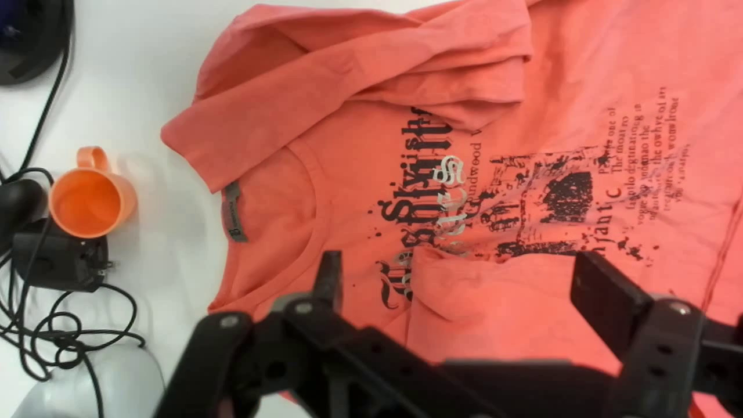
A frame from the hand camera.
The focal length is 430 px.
what is distance of the orange cup to the camera
Use a full sentence. -> Judging by eye, the orange cup is 15.3 inches from the camera.
I'd like to know the width of the orange cup. Tell me briefly. -> The estimated width of the orange cup is 2.4 inches.
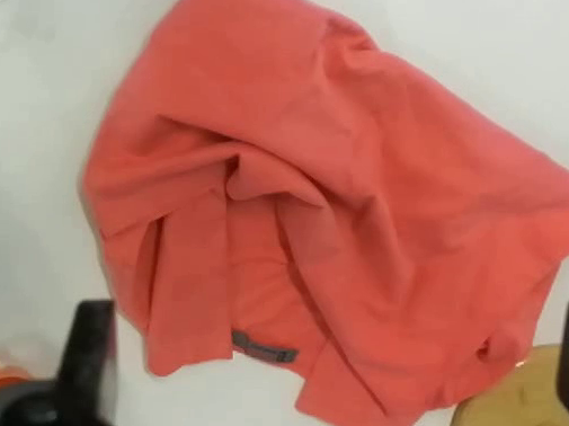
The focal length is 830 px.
what is distance of the shirt to the camera
Use a full sentence. -> Judging by eye, the shirt is 24.1 inches from the camera.
I'd like to know the width of the shirt. Tell me briefly. -> The estimated width of the shirt is 10.6 inches.
